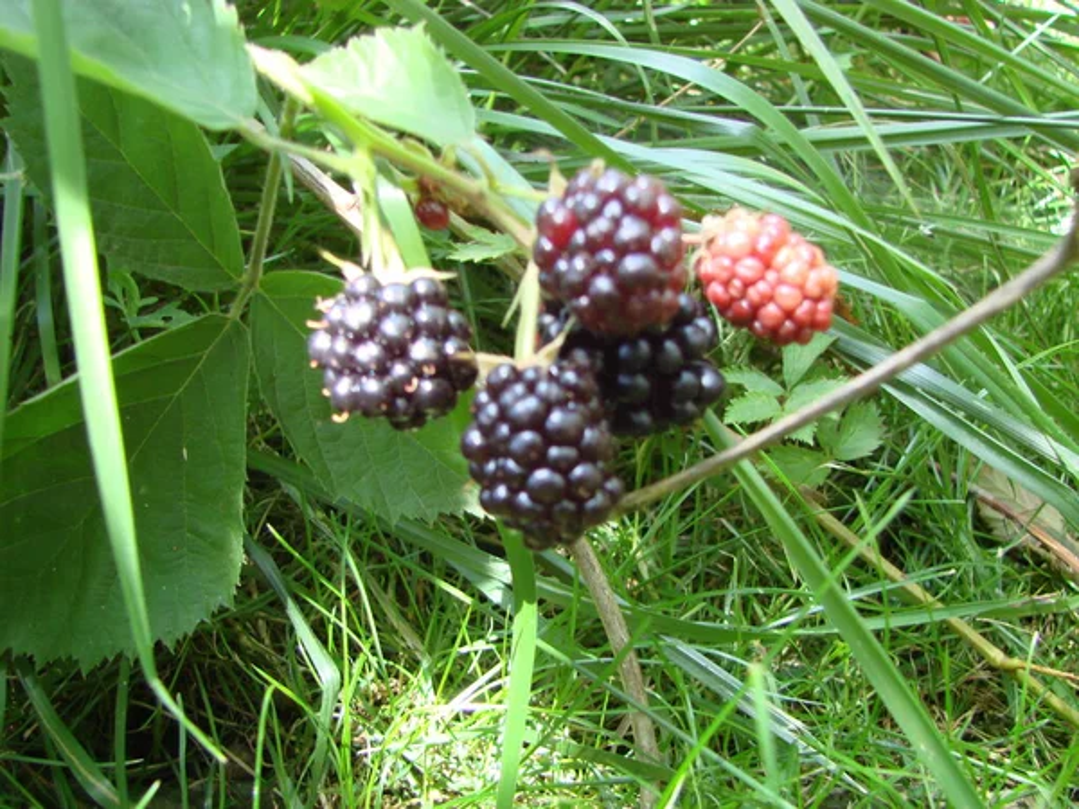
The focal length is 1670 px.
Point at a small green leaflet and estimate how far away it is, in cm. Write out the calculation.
Pixel: (398, 85)
Edges: (319, 56), (473, 114)
Span in pixels = √((473 - 319)² + (114 - 56)²) = 165 px
True span ≈ 2.0 cm
Distance from the camera = focal length · true span / span in pixels = 1670 · 2.0 / 165 = 20.2 cm
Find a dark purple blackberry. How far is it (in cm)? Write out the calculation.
Pixel: (648, 369)
Edges: (540, 337), (723, 383)
Span in pixels = √((723 - 540)² + (383 - 337)²) = 189 px
True span ≈ 2.2 cm
Distance from the camera = focal length · true span / span in pixels = 1670 · 2.2 / 189 = 19.4 cm
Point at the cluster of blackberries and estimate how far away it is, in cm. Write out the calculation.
Pixel: (597, 351)
Edges: (342, 412), (820, 257)
Span in pixels = √((820 - 342)² + (412 - 257)²) = 503 px
True span ≈ 5.7 cm
Distance from the camera = focal length · true span / span in pixels = 1670 · 5.7 / 503 = 18.9 cm
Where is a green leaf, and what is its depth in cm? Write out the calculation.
Pixel: (355, 441)
Edges: (252, 302), (437, 515)
Span in pixels = √((437 - 252)² + (515 - 302)²) = 282 px
True span ≈ 4.3 cm
Distance from the camera = focal length · true span / span in pixels = 1670 · 4.3 / 282 = 25.5 cm
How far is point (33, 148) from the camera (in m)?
0.24
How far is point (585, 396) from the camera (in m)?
0.19
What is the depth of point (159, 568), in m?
0.25
